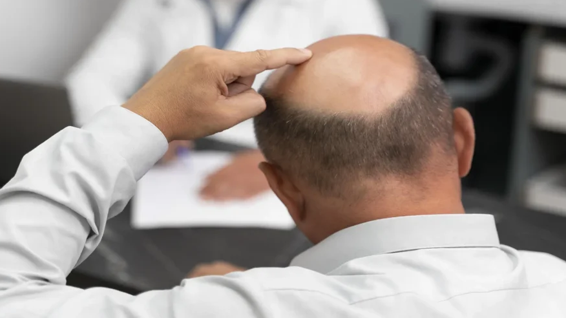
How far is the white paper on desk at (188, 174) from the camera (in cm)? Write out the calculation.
Edge pixels: (131, 216), (291, 217)
Actual span ~ 26.8 cm
Span in pixels = sqrt((291 - 131)**2 + (217 - 216)**2) = 160 px
Focal length ~ 630 px
Depth = focal length * actual span / span in pixels = 630 * 26.8 / 160 = 105.5 cm
